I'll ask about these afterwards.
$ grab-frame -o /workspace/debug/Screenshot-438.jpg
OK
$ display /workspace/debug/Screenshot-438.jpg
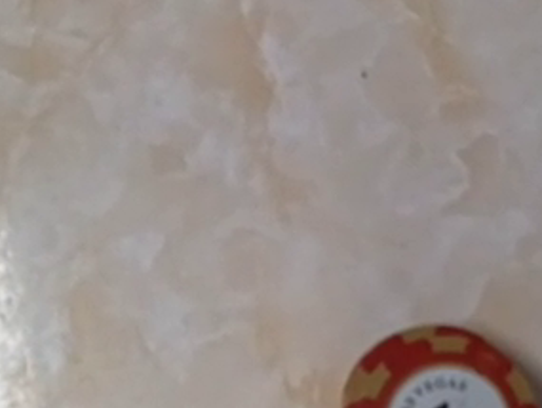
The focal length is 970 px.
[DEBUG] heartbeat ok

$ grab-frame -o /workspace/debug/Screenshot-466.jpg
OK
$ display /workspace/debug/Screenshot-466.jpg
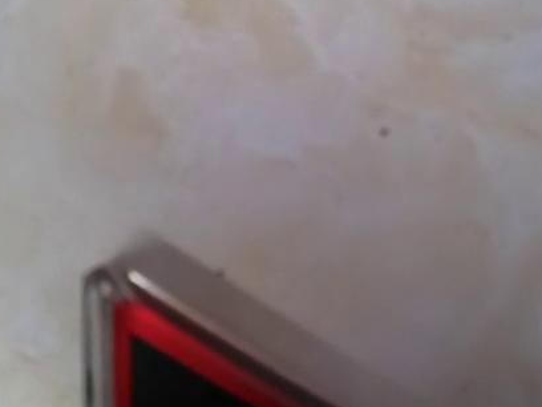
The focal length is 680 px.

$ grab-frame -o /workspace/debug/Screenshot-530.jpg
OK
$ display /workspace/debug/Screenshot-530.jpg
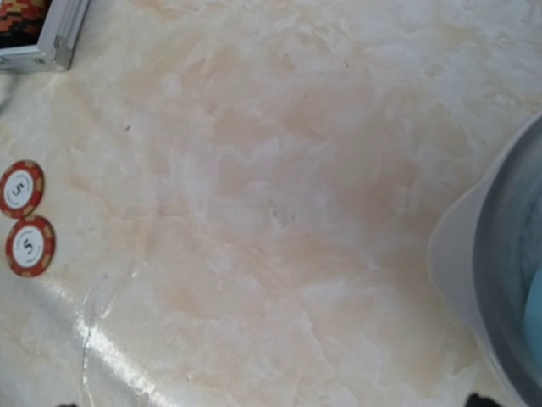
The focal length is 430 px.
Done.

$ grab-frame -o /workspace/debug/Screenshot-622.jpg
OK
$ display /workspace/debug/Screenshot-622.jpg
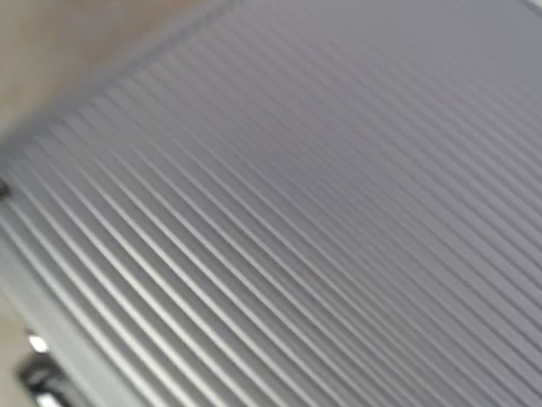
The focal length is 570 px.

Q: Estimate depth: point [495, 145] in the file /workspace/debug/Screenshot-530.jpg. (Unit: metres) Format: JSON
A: {"value_m": 0.215}
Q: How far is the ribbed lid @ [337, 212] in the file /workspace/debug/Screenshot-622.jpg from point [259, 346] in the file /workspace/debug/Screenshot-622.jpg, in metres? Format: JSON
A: {"value_m": 0.039}
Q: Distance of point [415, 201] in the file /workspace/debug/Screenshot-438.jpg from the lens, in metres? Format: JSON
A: {"value_m": 0.238}
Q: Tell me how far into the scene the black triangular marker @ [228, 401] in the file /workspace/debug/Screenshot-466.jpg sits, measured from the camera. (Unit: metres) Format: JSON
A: {"value_m": 0.093}
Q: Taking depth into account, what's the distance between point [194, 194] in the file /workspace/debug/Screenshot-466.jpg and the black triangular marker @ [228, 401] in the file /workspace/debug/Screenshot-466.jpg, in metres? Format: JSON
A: {"value_m": 0.029}
